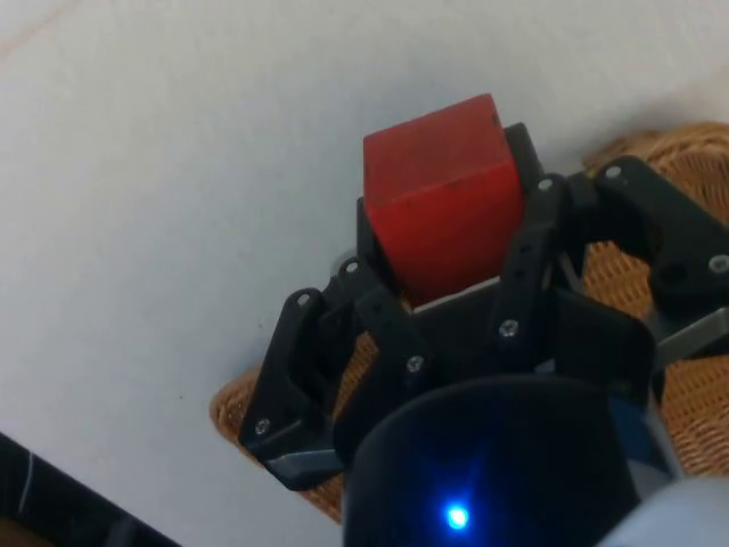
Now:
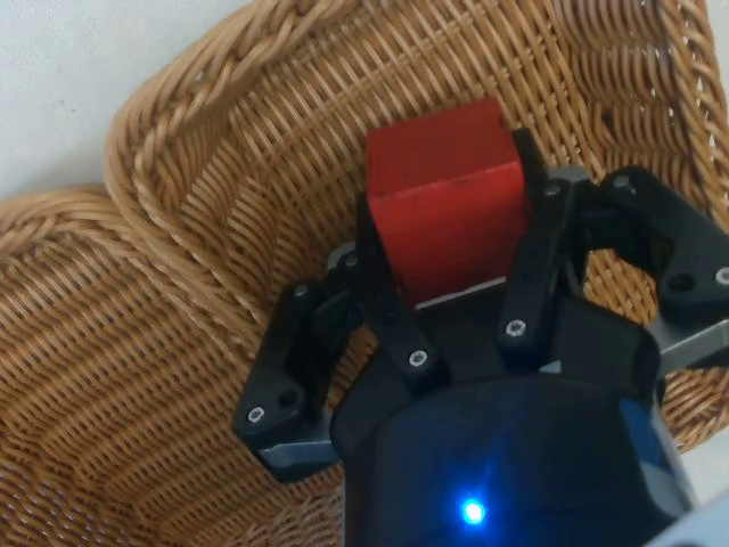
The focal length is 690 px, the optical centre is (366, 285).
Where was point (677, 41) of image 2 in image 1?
out of view
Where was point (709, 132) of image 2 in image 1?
out of view
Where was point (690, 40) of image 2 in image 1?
out of view
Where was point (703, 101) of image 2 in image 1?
out of view
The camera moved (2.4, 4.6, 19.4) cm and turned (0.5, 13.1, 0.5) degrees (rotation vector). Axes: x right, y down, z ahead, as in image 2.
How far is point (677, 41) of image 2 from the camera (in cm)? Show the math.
In image 1: out of view, so can't triangulate
Depth ≈ 22.5 cm
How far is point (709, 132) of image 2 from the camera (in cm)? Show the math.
In image 1: out of view, so can't triangulate
Depth ≈ 24.9 cm
